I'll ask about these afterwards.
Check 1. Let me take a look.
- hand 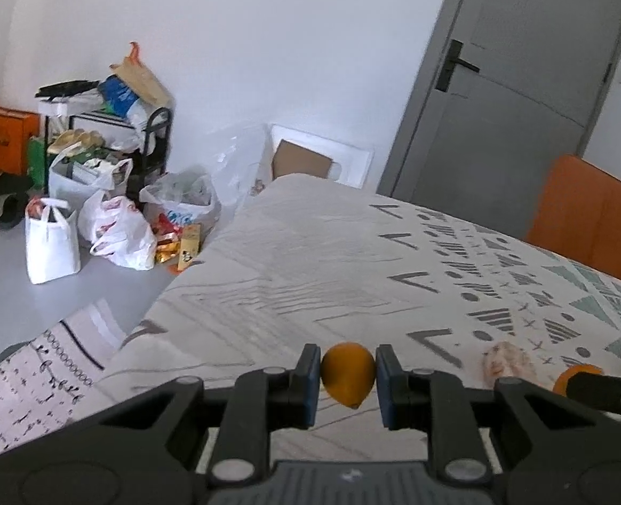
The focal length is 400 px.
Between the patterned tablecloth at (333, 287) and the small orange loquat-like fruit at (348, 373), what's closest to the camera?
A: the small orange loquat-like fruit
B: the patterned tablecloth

A

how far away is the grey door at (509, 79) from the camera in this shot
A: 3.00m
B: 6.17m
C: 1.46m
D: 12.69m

C

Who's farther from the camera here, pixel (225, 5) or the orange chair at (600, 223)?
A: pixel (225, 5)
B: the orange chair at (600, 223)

A

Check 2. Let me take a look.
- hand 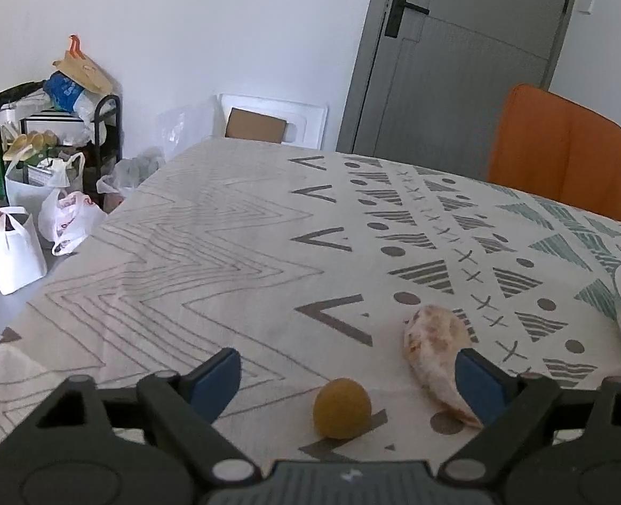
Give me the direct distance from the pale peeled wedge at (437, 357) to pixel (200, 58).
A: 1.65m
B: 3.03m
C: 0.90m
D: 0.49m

A

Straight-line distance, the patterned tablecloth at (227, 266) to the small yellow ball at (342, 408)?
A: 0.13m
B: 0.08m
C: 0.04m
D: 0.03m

A

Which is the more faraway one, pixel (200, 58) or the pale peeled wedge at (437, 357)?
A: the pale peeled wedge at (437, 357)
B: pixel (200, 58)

B

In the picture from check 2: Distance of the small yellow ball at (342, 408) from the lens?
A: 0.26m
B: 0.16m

B

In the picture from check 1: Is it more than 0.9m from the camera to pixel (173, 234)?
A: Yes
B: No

A

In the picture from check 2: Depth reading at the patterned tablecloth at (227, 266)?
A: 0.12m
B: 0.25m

B

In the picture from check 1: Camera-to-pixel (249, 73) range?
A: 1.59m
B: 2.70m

A

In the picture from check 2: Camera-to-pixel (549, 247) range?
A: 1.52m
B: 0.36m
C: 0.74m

B

